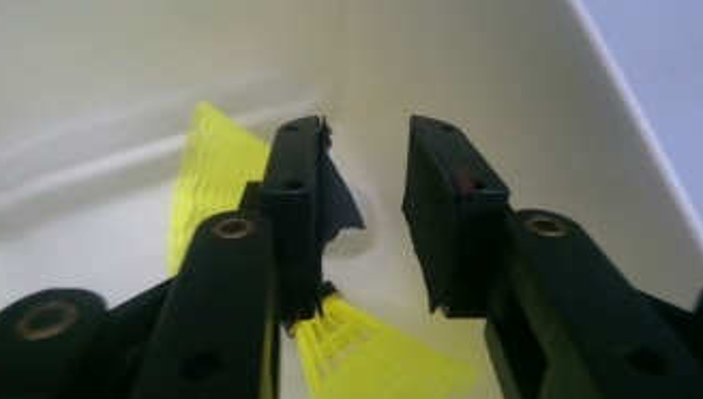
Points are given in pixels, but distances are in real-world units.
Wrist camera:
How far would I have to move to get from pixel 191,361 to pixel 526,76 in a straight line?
Approx. 8.7 inches
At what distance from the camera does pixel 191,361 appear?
Approx. 2.2 inches
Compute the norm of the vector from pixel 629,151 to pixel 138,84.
Approx. 9.5 inches
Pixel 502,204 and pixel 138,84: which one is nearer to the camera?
Pixel 502,204
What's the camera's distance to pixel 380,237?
Approx. 8.4 inches
